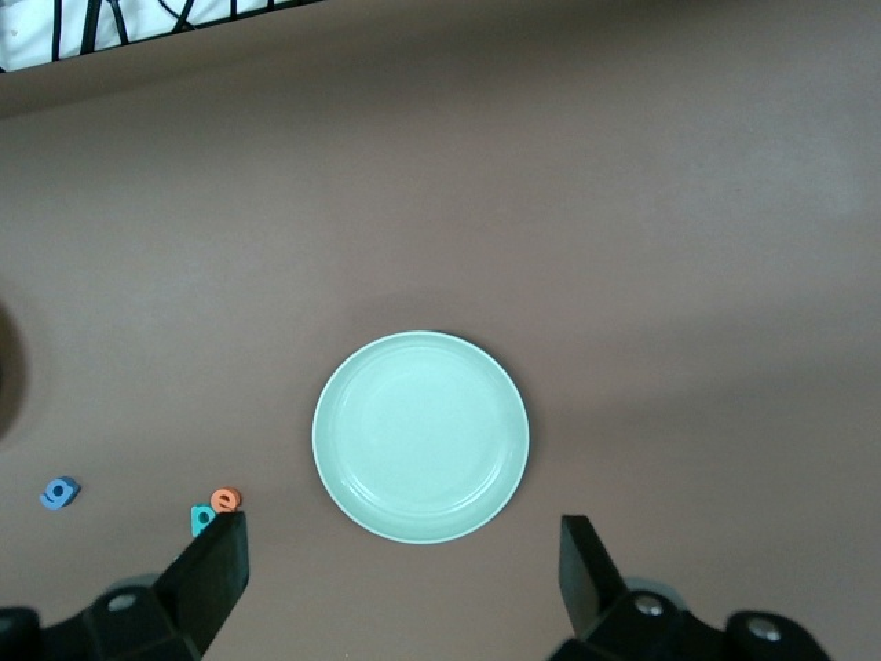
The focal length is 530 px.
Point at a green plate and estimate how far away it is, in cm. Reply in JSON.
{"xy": [420, 427], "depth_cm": 50.7}
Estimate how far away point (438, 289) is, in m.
0.502
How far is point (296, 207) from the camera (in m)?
0.500
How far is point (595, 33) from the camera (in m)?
0.479
